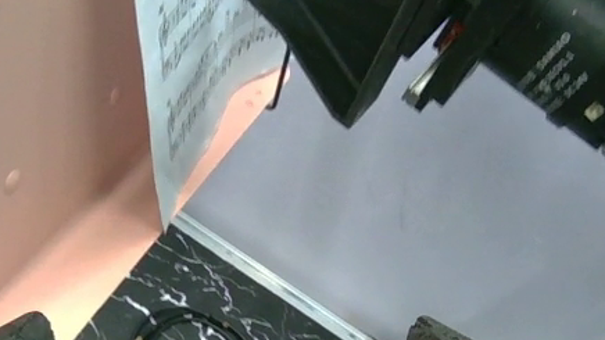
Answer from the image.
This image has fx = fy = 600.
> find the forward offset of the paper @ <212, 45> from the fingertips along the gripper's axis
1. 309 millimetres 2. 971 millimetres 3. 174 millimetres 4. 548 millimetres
3. 174 millimetres
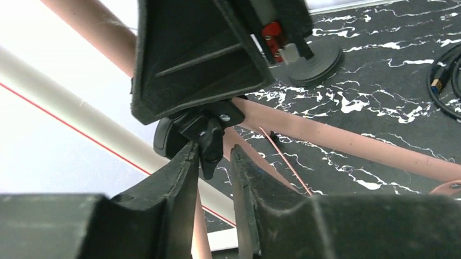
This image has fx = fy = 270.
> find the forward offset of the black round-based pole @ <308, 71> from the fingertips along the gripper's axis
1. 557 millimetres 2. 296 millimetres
2. 296 millimetres
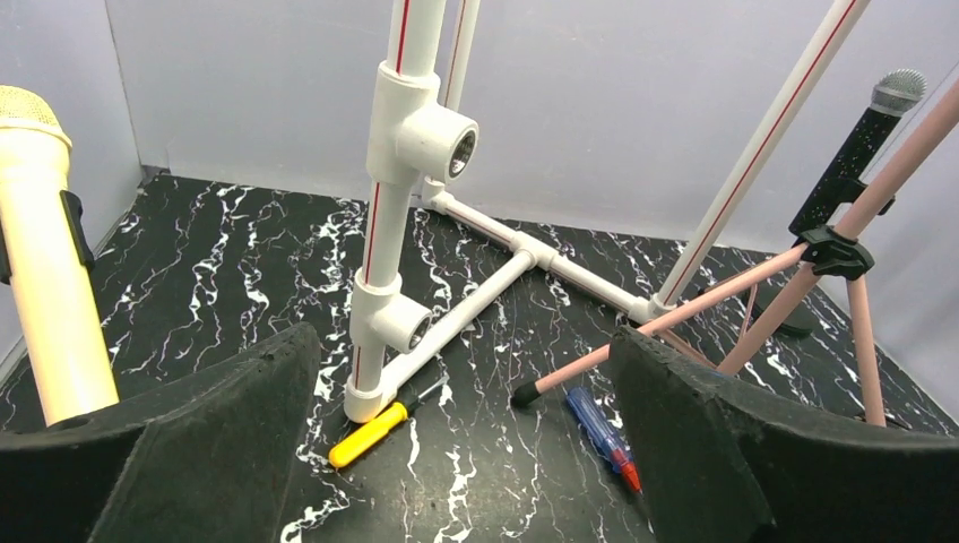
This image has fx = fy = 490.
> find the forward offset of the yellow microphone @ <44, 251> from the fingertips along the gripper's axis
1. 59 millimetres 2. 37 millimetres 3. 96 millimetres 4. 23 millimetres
3. 96 millimetres
